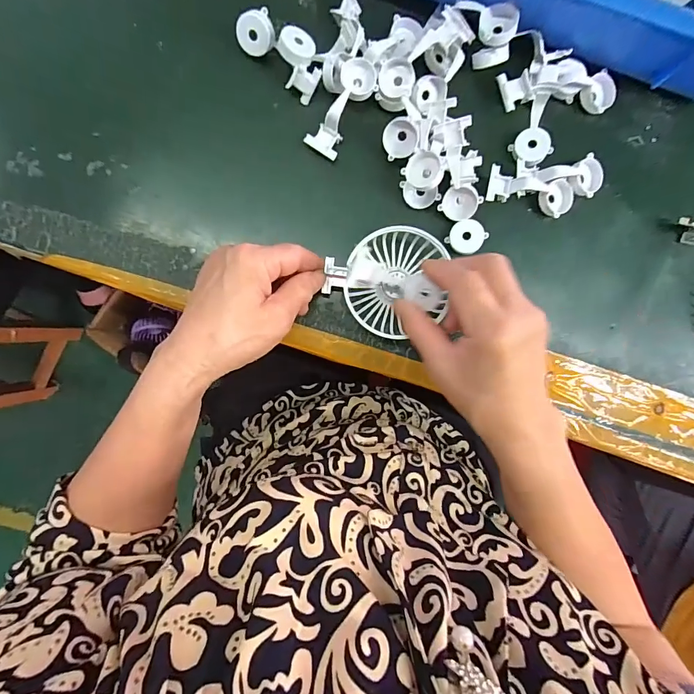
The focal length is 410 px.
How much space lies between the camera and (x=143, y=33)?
333 millimetres

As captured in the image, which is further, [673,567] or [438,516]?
[673,567]

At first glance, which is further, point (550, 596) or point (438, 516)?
point (438, 516)

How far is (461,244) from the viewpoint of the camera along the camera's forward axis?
344 millimetres

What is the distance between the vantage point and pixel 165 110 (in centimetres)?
33.5

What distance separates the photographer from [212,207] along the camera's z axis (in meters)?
0.34

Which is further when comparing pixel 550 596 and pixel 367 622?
pixel 550 596

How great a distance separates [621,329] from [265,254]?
12.58 inches

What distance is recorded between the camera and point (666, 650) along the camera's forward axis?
28.9cm

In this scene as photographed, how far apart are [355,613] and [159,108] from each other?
38.6 cm

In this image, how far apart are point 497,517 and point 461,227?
0.776ft

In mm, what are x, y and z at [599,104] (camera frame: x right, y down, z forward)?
(212, -203, 340)

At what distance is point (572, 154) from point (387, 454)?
0.955ft

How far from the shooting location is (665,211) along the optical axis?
35.4 centimetres

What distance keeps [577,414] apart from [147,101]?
45.7 centimetres

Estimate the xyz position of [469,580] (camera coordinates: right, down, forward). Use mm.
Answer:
(70, 133, 231)

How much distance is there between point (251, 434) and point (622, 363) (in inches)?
14.50

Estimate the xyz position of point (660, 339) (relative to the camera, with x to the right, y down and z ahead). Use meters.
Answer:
(0.282, -0.006, 0.366)

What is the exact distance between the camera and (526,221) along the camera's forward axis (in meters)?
0.36

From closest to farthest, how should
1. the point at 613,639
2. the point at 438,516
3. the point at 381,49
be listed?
1. the point at 613,639
2. the point at 438,516
3. the point at 381,49

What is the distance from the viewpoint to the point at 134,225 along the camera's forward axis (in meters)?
0.34

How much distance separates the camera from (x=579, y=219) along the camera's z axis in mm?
354

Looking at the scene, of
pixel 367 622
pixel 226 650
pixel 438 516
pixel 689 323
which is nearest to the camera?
pixel 226 650
